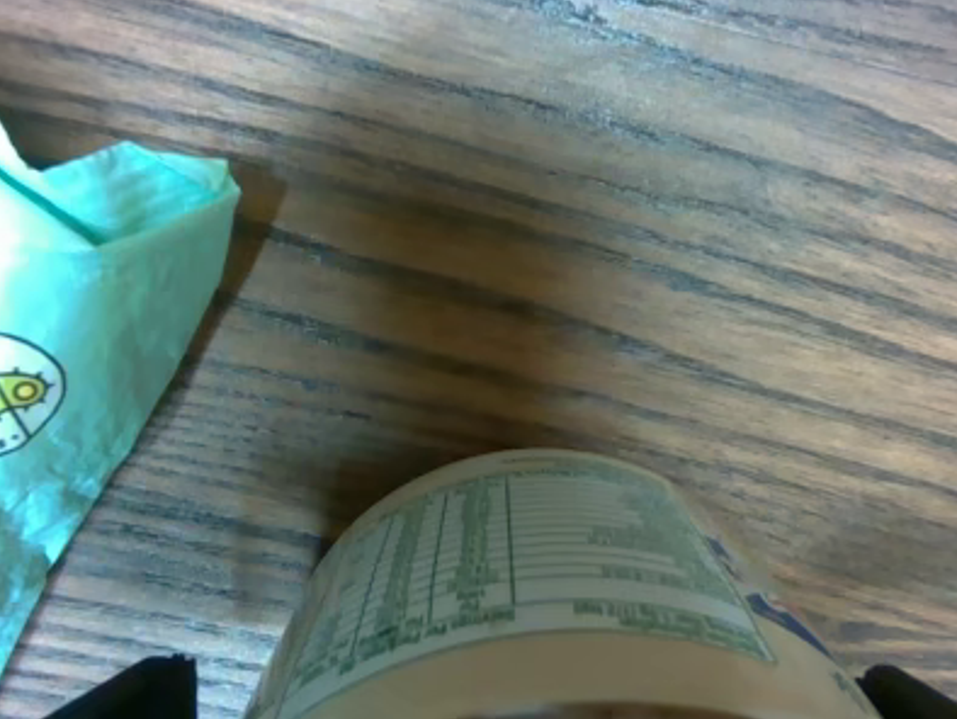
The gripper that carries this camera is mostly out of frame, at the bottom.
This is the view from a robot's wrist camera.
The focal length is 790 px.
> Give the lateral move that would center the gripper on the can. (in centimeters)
0.2cm to the right
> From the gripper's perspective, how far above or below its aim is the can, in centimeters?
2.9cm up
